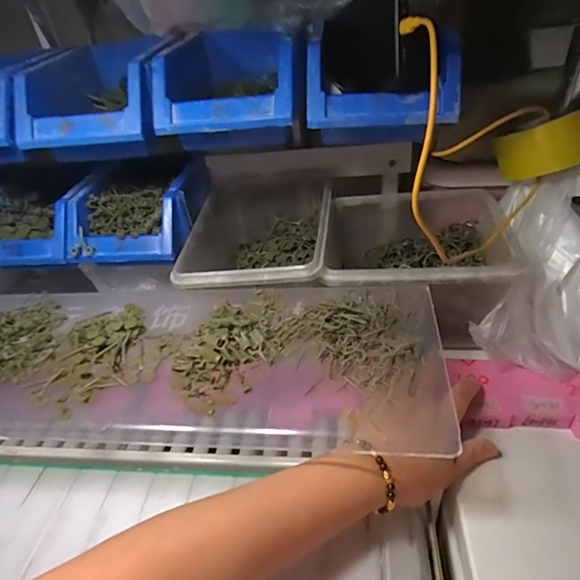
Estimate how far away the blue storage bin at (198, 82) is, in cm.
42.3
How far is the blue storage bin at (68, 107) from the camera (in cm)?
43.5
